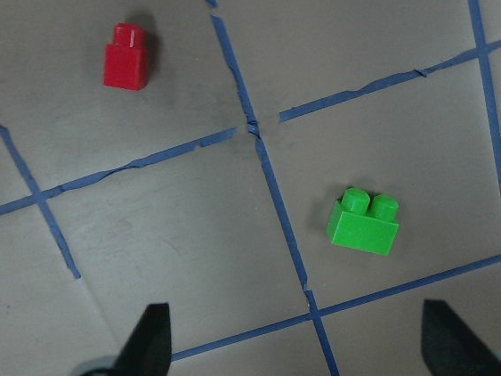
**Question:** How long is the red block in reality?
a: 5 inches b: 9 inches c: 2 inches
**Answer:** c

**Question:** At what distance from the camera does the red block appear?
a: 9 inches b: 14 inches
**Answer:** b

